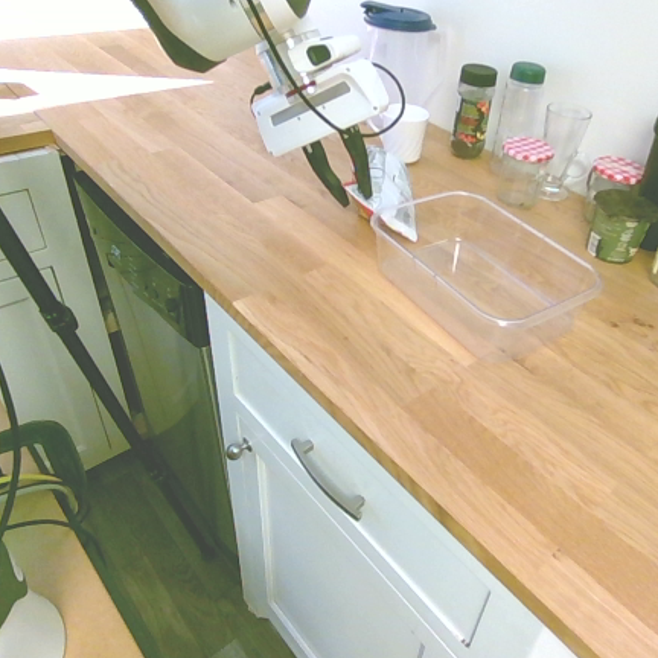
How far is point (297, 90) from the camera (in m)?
0.77
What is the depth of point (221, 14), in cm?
64.5
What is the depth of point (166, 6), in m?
0.60
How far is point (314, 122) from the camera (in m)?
0.80
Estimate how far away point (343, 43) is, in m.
0.73
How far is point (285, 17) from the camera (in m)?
0.67
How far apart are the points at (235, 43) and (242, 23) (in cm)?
2.7
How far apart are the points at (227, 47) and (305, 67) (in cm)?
10.2
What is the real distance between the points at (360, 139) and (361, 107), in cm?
5.4
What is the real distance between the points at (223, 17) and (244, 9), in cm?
2.5
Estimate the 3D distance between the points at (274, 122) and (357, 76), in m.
0.16
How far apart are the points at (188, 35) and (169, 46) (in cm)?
2.3
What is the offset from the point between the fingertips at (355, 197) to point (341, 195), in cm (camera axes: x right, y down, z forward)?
-2.1, -0.4, 1.2
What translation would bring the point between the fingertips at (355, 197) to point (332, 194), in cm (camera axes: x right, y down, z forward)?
-3.3, -0.5, 0.2
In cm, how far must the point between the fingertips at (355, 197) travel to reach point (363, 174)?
4.6
